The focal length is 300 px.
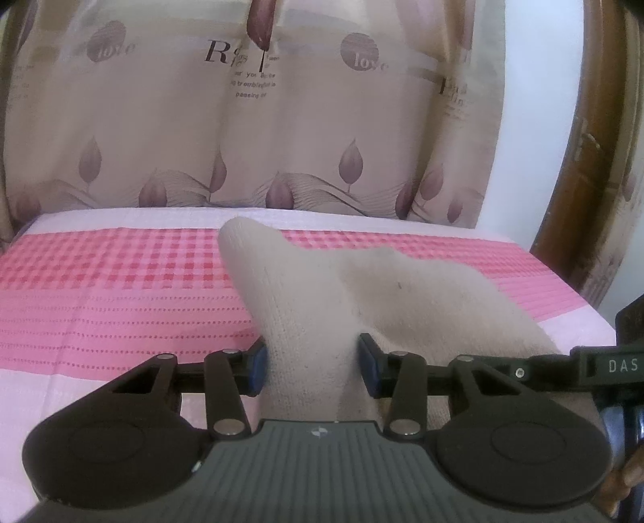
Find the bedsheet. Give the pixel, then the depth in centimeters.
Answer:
[121,298], 29.4 centimeters

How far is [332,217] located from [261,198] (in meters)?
0.143

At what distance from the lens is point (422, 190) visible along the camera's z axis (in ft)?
2.021

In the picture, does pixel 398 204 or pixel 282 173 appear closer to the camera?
pixel 282 173

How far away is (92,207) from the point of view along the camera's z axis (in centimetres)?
44.6

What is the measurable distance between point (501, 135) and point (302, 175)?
54.7cm

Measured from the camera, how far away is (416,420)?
64 mm

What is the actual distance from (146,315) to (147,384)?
0.788 feet

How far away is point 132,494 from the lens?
0.035 m

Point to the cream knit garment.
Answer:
(306, 306)

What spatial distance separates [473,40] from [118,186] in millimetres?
776

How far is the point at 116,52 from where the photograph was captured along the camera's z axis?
309mm

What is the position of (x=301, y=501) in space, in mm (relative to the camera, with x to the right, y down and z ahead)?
(-3, 39, 41)

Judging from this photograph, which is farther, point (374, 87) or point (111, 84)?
point (374, 87)

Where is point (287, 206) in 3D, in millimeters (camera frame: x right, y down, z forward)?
(-62, -127, 582)

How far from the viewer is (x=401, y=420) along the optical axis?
0.211 feet

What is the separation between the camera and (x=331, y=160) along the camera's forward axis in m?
0.554

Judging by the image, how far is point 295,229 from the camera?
0.515 m

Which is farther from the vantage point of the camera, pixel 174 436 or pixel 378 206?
pixel 378 206

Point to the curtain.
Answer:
(242, 133)
